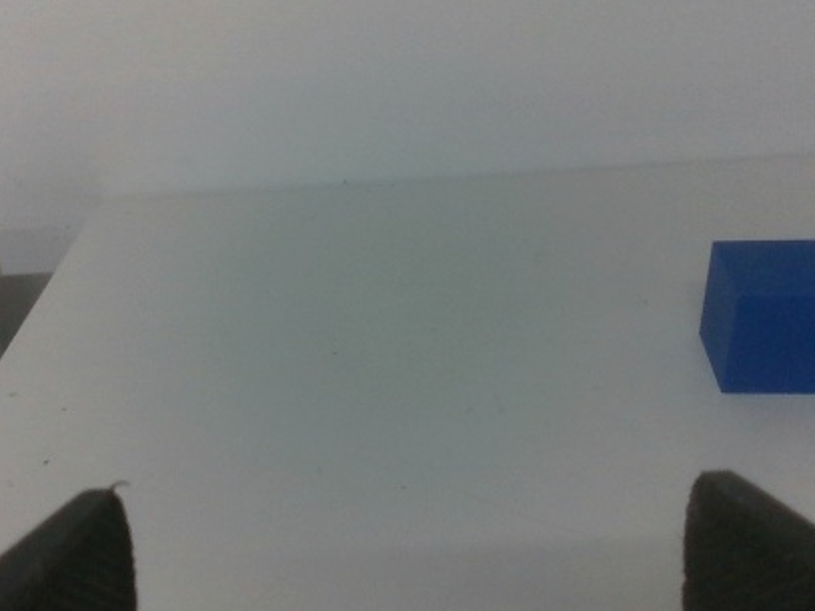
side shift to align with the blue cube (inches; use signs: + is left)	-6.6
forward gap from fingertips along the approach axis to the blue cube (inches)	10.0
